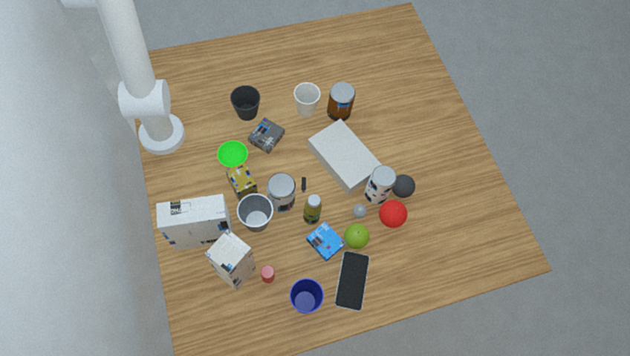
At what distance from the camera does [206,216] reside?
1003 mm

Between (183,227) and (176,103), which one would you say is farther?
(176,103)

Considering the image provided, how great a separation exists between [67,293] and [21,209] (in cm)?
18.1

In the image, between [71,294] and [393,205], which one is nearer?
[71,294]

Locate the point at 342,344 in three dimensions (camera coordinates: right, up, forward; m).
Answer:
(0.105, -0.629, 1.671)

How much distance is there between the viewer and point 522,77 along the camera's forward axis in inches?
89.51

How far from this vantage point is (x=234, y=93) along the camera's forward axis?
1291mm

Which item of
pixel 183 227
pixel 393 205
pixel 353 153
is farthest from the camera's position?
pixel 353 153

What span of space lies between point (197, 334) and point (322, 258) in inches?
14.15

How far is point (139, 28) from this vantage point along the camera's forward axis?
3.191 ft

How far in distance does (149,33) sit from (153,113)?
1338 mm

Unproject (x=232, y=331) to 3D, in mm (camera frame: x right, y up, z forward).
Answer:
(-202, -375, 1079)

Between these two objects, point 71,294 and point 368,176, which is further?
point 368,176

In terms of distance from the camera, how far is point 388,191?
1.175 metres

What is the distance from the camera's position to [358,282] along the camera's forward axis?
44.98 inches

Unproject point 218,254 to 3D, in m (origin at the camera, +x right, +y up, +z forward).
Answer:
(-0.207, -0.164, 0.954)

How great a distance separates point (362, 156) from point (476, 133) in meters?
0.391

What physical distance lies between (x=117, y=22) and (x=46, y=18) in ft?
0.912

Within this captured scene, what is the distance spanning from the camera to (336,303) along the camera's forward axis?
1.116 metres

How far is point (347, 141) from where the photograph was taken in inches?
49.98

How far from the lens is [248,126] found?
52.20 inches

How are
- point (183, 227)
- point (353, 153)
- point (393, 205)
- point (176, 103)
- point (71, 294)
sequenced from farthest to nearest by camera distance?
1. point (176, 103)
2. point (353, 153)
3. point (393, 205)
4. point (183, 227)
5. point (71, 294)

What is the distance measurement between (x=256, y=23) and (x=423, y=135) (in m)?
1.333
